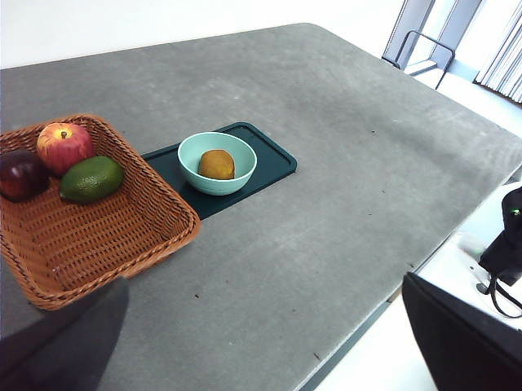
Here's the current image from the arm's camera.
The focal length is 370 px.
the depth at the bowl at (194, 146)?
Around 0.593 metres

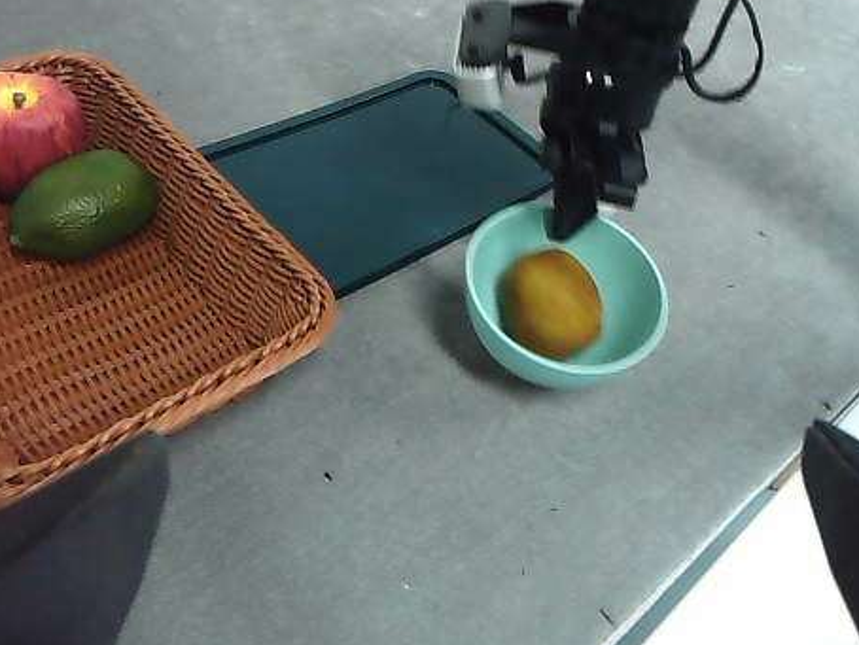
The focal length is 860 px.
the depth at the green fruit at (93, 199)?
Around 0.485 metres

